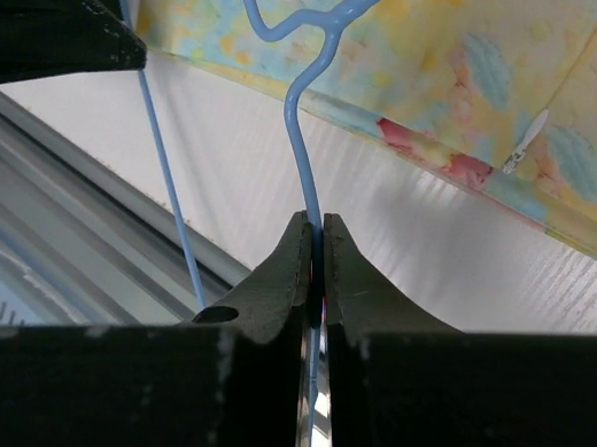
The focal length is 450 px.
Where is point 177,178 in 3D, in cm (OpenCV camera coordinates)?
(-6.9, -2.6, 25.3)

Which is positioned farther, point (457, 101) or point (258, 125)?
point (258, 125)

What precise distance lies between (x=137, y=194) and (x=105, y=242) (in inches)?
1.69

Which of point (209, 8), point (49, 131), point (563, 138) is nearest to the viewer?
point (563, 138)

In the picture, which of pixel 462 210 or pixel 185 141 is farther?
pixel 185 141

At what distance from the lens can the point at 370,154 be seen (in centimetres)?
20.0

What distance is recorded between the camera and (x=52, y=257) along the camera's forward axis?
0.30m

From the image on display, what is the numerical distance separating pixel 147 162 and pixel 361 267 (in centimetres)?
20.0

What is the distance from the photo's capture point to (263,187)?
228 mm

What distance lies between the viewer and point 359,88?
19.1cm

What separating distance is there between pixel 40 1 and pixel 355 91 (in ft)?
0.42

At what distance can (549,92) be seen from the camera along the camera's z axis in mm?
159

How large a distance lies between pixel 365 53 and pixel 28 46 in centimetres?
13.6

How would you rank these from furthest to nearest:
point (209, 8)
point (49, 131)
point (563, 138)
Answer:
point (49, 131) > point (209, 8) > point (563, 138)

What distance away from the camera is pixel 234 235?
23.7cm

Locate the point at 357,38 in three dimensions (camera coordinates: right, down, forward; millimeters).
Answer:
(25, -81, 190)

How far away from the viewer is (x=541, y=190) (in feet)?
0.55

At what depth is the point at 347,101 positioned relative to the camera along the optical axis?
19.4cm

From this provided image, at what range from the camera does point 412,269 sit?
19.6 cm

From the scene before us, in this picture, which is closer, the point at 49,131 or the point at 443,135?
the point at 443,135

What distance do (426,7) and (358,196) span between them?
3.28 inches

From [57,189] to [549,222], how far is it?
28.5 cm

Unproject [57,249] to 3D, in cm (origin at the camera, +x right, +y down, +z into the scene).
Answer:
(-16.1, 1.7, 30.0)
